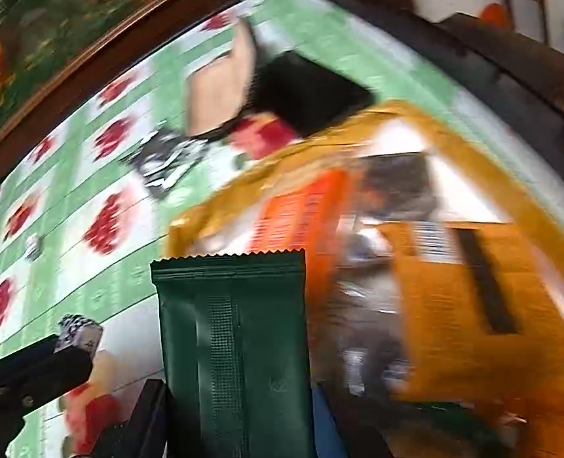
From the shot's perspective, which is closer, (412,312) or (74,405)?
(412,312)

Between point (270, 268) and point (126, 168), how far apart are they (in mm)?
377

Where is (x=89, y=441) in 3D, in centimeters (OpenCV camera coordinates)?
(-14.1, 15.5, 24.1)

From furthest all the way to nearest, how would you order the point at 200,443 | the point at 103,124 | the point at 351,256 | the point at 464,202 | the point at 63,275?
the point at 103,124 → the point at 63,275 → the point at 464,202 → the point at 351,256 → the point at 200,443

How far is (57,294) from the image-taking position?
367 millimetres

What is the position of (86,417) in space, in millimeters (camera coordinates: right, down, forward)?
(-149, 142, 257)

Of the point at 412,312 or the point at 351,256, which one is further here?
the point at 351,256

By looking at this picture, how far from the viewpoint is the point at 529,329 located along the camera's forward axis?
0.127m

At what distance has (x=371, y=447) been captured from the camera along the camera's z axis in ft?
0.268

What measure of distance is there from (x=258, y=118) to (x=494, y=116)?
0.232 m

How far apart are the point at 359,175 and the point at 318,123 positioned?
0.391ft

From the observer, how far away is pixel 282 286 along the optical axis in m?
0.127

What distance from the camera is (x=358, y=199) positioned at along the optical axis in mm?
219

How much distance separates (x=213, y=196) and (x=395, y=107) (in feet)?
0.453

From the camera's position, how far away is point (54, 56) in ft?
3.906

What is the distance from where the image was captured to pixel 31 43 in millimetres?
1131

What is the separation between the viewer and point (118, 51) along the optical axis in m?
1.211

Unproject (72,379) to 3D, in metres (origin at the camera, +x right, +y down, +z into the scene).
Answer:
(-0.093, 0.066, 0.153)

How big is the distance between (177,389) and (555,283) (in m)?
0.180

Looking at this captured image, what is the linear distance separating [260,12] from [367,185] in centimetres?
48.2

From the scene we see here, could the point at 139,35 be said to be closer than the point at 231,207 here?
No

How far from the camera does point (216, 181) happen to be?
35.2 centimetres

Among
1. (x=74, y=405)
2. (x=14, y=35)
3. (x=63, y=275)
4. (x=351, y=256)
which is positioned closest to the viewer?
(x=351, y=256)
